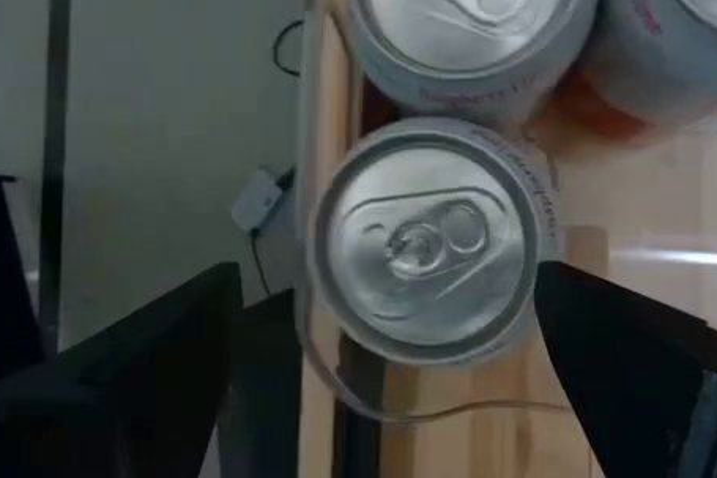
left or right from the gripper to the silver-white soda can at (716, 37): right
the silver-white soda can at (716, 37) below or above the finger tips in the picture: above
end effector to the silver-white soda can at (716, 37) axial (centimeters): 1.3
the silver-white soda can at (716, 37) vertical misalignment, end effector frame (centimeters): up 5.1
